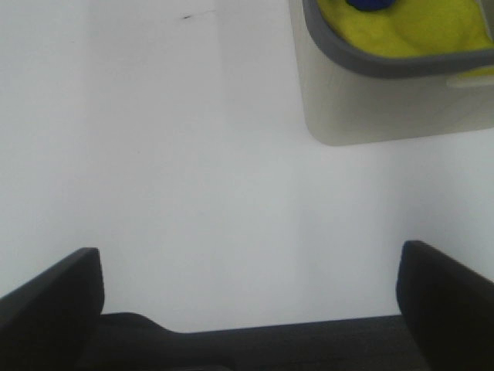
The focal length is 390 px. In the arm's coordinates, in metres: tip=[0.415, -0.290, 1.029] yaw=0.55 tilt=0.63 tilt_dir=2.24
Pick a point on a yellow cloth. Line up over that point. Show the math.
Yellow cloth: at (409, 28)
Going straight down, the gripper lands at: (265, 274)
Gap right in the image ≈ 0.145 m
Gap up in the image ≈ 0.233 m
Image right, in the arm's axes = (cos(yaw), sin(yaw)) = (cos(0.55), sin(0.55)) = (0.853, 0.523)
Image up, in the arm's axes = (-sin(yaw), cos(yaw)) = (-0.523, 0.853)
Move = gap right × image right + gap up × image up = 0.145 × (0.853, 0.523) + 0.233 × (-0.523, 0.853) = (0.002, 0.275) m
Target = tip + move = (0.415, -0.290) + (0.002, 0.275) = (0.417, -0.015) m
Length of the move = √(0.002² + 0.275²) = 0.275 m
Lined up before the move (within 0.02 m)? 0.275 ≥ 0.02, so no
